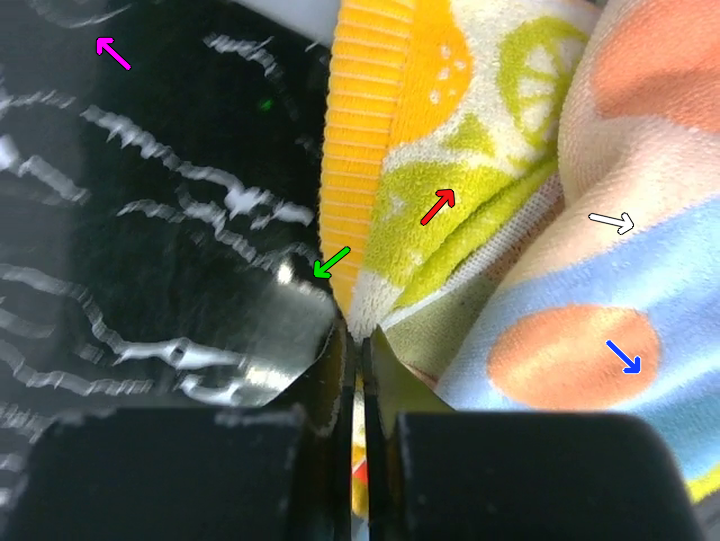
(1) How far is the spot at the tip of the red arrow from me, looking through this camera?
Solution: About 12.1 centimeters
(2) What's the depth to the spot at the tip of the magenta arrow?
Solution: About 11.7 centimeters
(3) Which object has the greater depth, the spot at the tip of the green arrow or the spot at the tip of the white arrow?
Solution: The spot at the tip of the green arrow
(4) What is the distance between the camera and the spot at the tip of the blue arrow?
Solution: About 13.0 centimeters
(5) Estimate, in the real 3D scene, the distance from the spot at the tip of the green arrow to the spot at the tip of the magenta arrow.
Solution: About 9.0 centimeters
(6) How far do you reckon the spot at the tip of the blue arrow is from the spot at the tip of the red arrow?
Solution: About 7.7 centimeters
